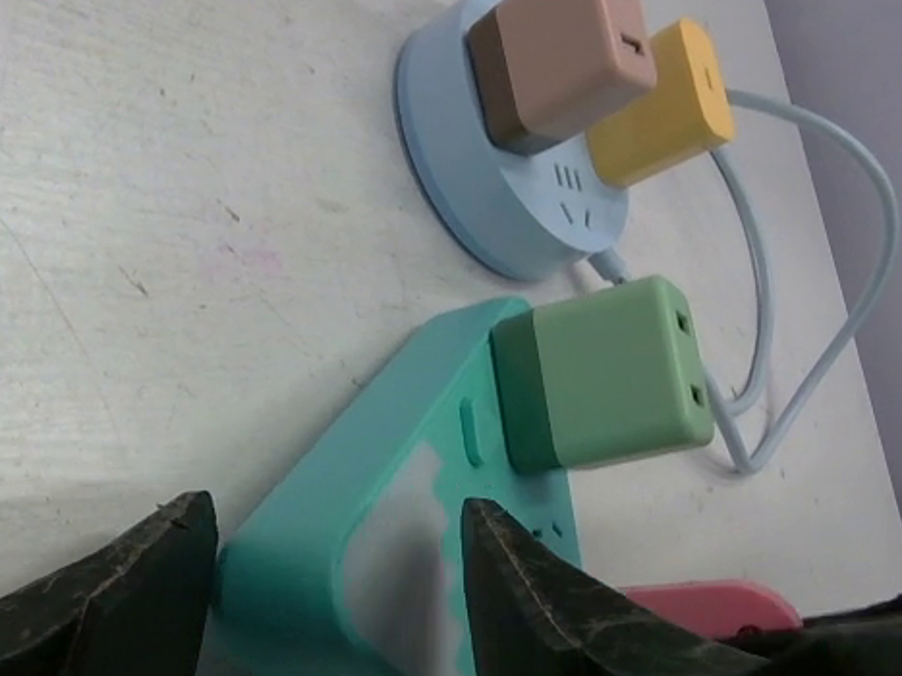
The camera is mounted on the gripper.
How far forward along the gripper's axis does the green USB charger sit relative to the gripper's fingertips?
4.1 cm.

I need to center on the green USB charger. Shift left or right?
Right.

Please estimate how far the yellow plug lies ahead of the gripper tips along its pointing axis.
16.0 cm.

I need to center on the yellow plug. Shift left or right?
Right.

